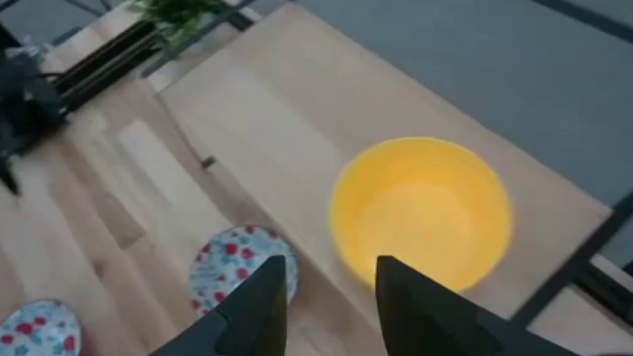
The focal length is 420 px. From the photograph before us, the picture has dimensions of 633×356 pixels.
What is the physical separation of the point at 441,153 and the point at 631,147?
1478 mm

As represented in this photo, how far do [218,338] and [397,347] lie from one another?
4.3 centimetres

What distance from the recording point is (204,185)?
0.57m

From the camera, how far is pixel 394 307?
9.0cm

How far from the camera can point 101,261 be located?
0.53 m

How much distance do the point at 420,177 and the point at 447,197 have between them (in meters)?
0.03

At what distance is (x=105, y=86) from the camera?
2.272 ft

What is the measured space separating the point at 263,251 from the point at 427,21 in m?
1.72

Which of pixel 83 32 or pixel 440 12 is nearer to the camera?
pixel 83 32

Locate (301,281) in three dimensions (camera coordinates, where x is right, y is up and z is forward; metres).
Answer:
(-0.018, -0.121, 0.482)

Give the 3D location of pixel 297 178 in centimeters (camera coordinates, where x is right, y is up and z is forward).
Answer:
(-1.8, -0.1, 38.2)

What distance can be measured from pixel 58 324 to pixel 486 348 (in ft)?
1.80

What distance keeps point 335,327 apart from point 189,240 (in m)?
0.22

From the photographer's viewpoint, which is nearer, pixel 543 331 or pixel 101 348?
pixel 543 331

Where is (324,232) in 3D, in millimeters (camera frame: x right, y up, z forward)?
(6, -46, 351)

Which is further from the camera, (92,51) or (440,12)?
(440,12)

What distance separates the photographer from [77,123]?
0.66 metres

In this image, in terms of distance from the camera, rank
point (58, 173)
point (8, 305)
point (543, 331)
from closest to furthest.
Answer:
point (543, 331), point (8, 305), point (58, 173)

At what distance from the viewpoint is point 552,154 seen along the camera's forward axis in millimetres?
1474

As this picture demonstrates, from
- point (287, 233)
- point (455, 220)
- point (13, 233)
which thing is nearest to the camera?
point (455, 220)

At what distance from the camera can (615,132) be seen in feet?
4.86

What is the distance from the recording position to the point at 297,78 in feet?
1.45

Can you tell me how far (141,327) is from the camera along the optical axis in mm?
476
